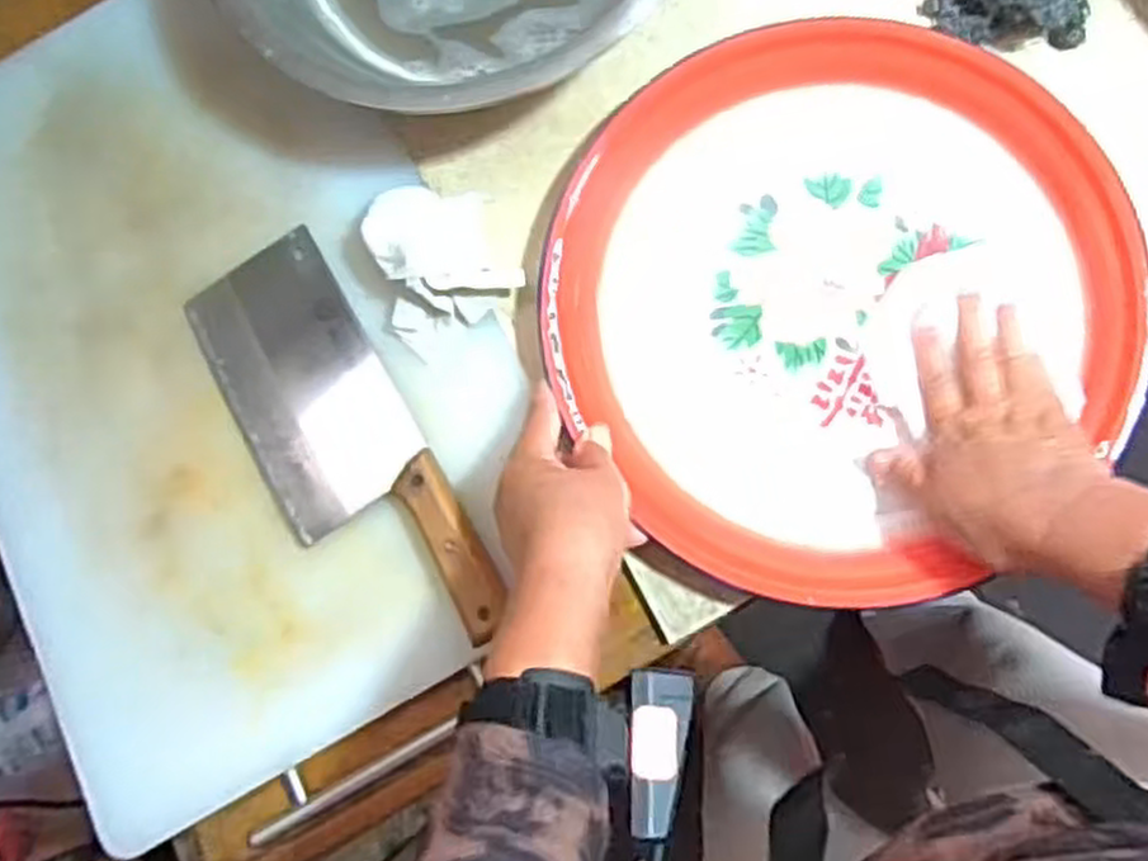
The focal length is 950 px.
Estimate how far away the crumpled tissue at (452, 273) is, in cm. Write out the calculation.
Edge pixels: (375, 198), (428, 359)
Physical span ≈ 10.7 cm
Span in the image = √((428 − 375)² + (359 − 198)²) = 169 px
Distance from the camera = focal length × physical span / span in the image = 950 × 10.7 / 169 = 60.1 cm
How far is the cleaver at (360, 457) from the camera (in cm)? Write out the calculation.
Edge pixels: (258, 251), (479, 647)
Physical span ≈ 28.5 cm
Span in the image = √((479 − 258)² + (647 − 251)²) = 453 px
Distance from the camera = focal length × physical span / span in the image = 950 × 28.5 / 453 = 59.8 cm
